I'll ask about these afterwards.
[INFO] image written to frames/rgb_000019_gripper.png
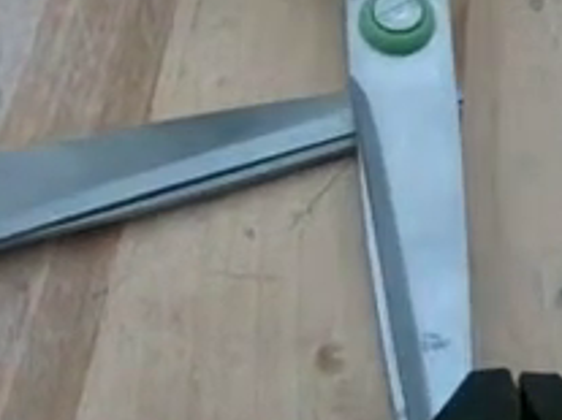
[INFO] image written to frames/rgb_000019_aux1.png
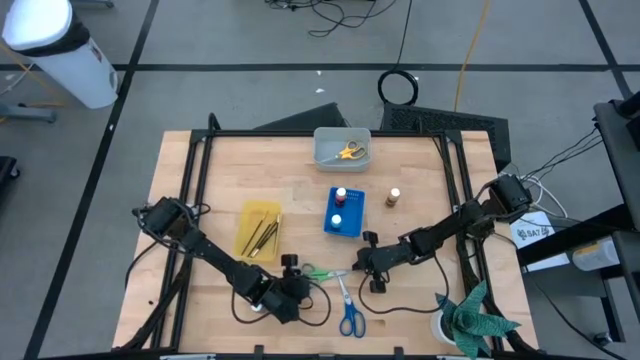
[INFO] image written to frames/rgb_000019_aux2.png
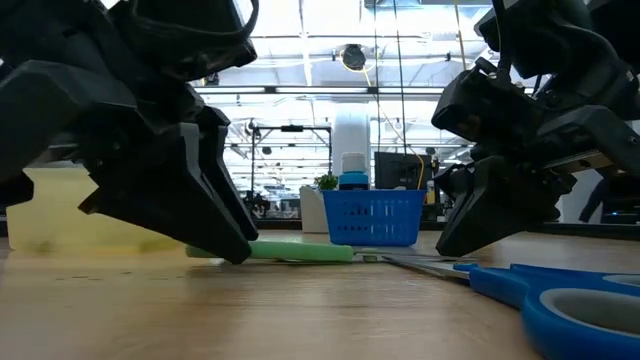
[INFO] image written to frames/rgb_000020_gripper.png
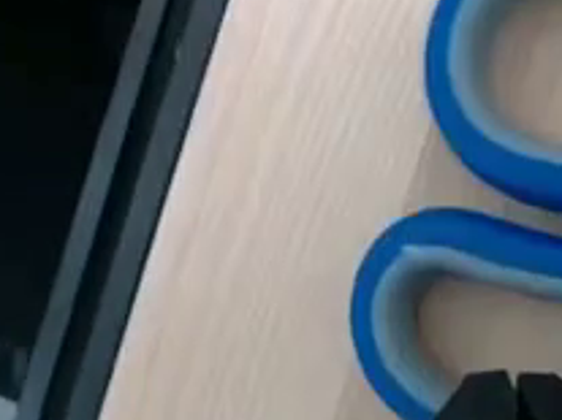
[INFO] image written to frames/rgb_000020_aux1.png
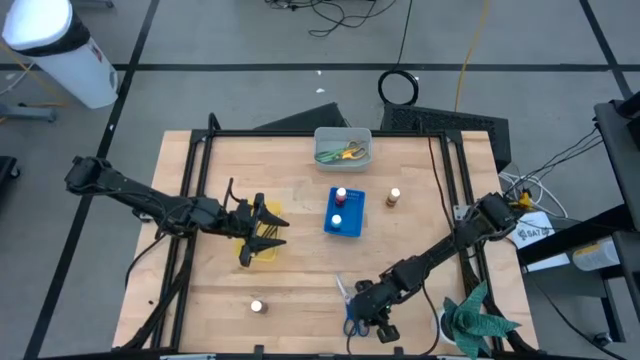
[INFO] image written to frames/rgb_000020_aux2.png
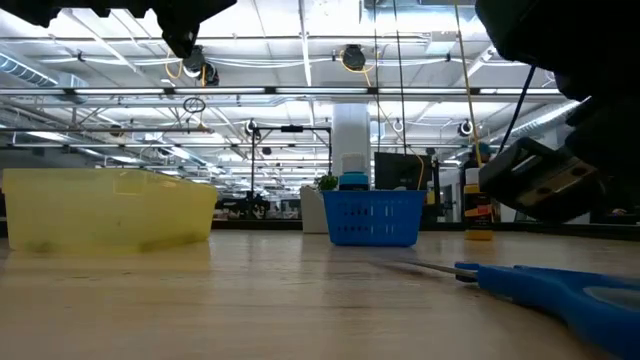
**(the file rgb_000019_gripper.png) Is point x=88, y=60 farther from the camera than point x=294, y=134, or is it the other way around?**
The more distant is point x=88, y=60.

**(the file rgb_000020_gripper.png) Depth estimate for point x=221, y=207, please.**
It's about 5.7 in away.

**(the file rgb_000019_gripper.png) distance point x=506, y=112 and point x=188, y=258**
About 2.1 in, straight-line.

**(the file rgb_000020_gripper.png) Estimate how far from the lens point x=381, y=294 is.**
4.5 in, roughly.

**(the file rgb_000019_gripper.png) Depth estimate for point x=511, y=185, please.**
Its depth is about 5.0 in.

